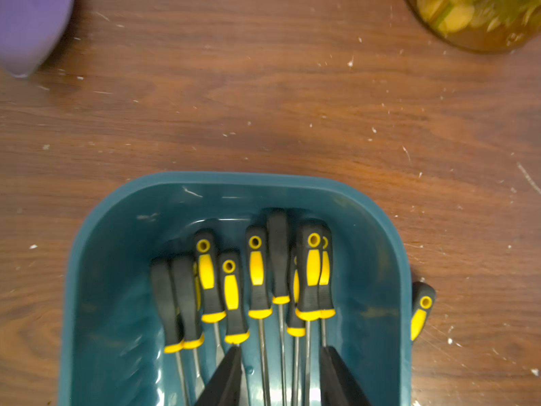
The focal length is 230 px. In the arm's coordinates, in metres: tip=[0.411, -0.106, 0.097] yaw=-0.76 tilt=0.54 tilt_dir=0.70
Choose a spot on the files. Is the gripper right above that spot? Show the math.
Files: pixel (258, 276)
Going straight down, the gripper lands at: (271, 305)
Gap right in the picture ≈ -0.009 m
Gap up in the picture ≈ 0.019 m
Picture right, in the arm's axes = (cos(yaw), sin(yaw)) = (cos(-0.76), sin(-0.76)) = (0.725, -0.689)
Picture up, in the arm's axes = (-sin(yaw), cos(yaw)) = (0.689, 0.725)
Move = gap right · picture right + gap up · picture up = -0.009 · (0.725, -0.689) + 0.019 · (0.689, 0.725) = (0.007, 0.020) m
New position = tip + move = (0.411, -0.106) + (0.007, 0.020) = (0.418, -0.086) m
Distance to move = √(0.007² + 0.020²) = 0.021 m
Lined up (within 0.02 m)? 0.021 ≥ 0.02, so no
